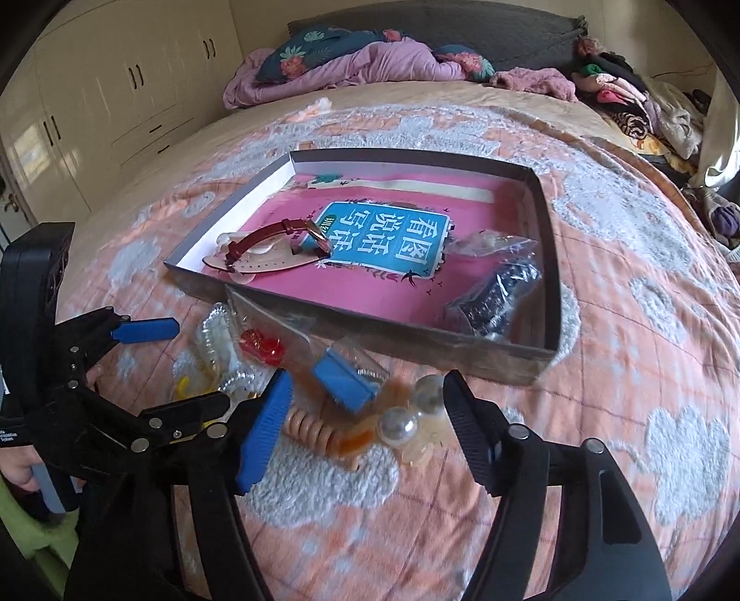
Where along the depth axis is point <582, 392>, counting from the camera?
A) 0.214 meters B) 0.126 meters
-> B) 0.126 meters
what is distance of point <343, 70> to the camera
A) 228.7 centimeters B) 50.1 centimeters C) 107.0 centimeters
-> C) 107.0 centimeters
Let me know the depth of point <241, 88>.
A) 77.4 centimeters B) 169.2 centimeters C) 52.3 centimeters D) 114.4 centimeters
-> D) 114.4 centimeters
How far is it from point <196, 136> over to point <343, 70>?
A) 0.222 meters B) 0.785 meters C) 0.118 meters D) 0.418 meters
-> B) 0.785 meters
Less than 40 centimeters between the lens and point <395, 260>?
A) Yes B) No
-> A) Yes
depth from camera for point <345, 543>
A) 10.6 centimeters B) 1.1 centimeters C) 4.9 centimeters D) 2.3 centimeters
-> A) 10.6 centimeters
